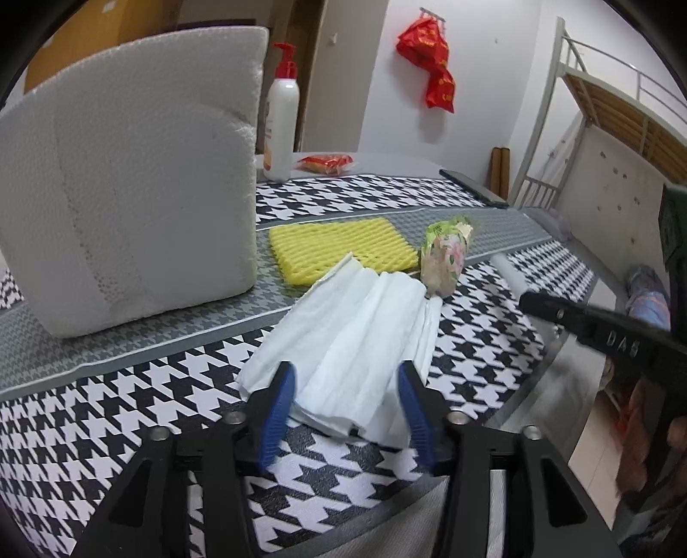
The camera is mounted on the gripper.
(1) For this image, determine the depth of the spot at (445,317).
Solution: 7.3 in
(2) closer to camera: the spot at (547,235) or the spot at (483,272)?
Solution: the spot at (483,272)
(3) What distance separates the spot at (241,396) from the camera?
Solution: 4.7 in
